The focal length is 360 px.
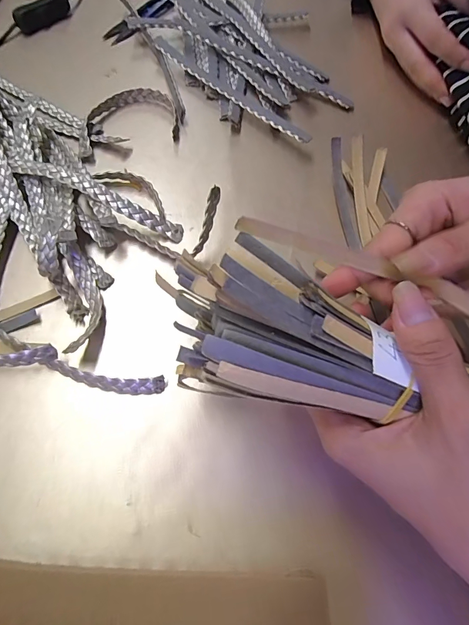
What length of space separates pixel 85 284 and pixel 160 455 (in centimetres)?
12.6

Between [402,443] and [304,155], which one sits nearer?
[402,443]

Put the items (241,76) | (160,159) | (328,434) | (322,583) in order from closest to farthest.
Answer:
(328,434)
(322,583)
(160,159)
(241,76)

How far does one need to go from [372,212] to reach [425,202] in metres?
0.097

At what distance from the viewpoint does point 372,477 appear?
0.171 m

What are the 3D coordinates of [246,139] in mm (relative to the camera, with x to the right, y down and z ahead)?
(10, -158, 319)

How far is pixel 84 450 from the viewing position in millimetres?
219

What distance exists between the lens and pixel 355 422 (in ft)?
0.590

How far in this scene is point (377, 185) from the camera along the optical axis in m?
0.301

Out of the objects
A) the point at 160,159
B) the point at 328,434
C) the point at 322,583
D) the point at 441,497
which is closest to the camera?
the point at 441,497

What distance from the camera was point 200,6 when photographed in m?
0.371

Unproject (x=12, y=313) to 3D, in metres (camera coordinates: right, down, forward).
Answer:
(-0.156, 0.000, 0.239)

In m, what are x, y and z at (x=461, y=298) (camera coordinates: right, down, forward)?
(0.115, -0.009, 0.198)

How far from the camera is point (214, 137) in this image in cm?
31.6

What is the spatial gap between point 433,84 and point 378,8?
0.105 metres

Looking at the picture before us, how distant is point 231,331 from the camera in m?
0.163

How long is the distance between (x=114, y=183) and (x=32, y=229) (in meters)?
0.077

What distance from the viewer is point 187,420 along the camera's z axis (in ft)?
0.775

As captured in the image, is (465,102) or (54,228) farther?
(465,102)

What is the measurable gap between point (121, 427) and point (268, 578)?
0.115 m

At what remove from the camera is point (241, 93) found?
1.065 feet

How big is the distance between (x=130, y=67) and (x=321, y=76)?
19.2 cm

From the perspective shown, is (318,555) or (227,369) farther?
(318,555)
